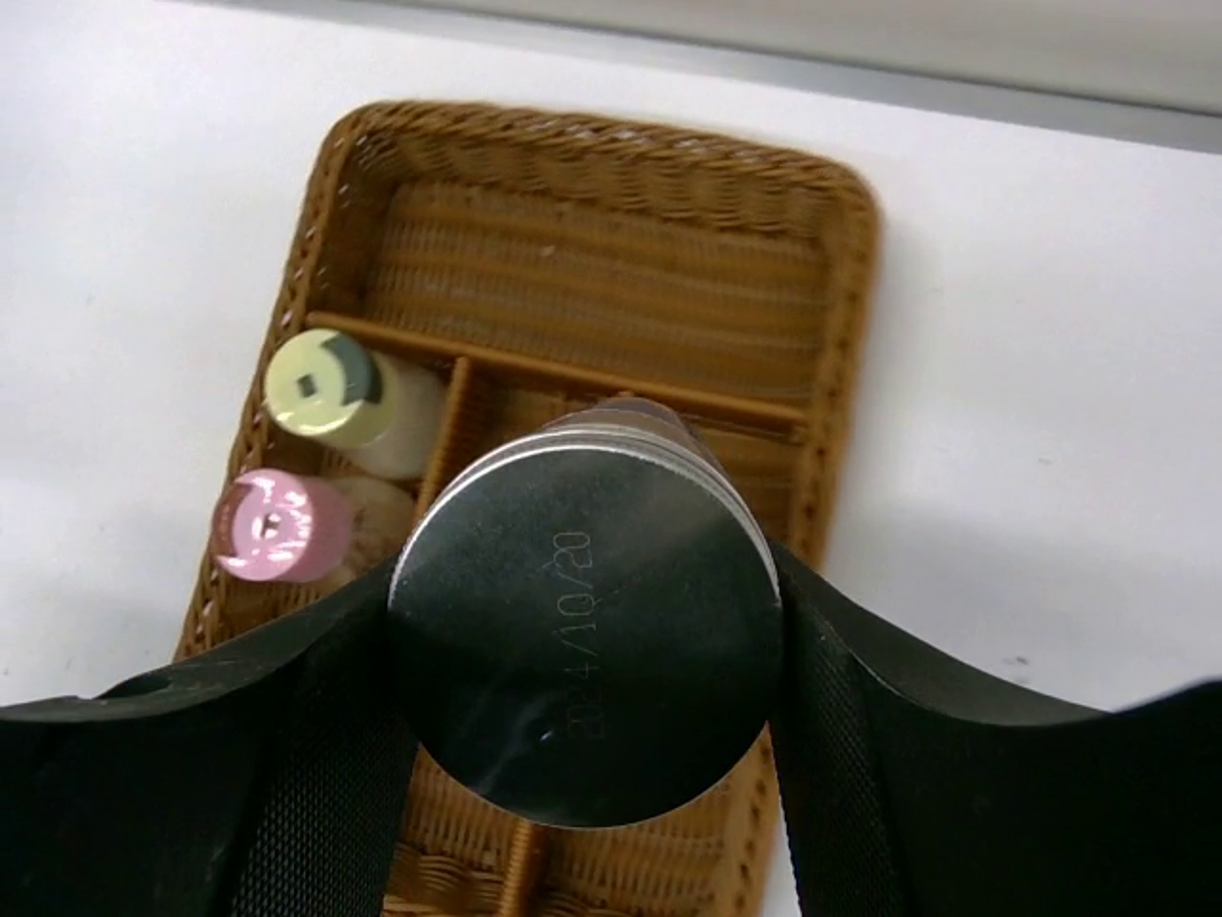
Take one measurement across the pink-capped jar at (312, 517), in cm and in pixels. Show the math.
Actual span ≈ 4.4 cm
Edges: (306, 581), (317, 479)
Span in the image = √((317 − 306)² + (581 − 479)²) = 103 px
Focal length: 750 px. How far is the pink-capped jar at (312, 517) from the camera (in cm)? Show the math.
Depth = focal length × actual span ÷ span in the image = 750 × 4.4 ÷ 103 = 32.0 cm
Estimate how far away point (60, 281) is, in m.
0.475
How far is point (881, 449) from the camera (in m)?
0.397
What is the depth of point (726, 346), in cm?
40.7
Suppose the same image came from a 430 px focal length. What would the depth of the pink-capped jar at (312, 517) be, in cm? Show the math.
Depth = focal length × actual span ÷ span in the image = 430 × 4.4 ÷ 103 = 18.4 cm
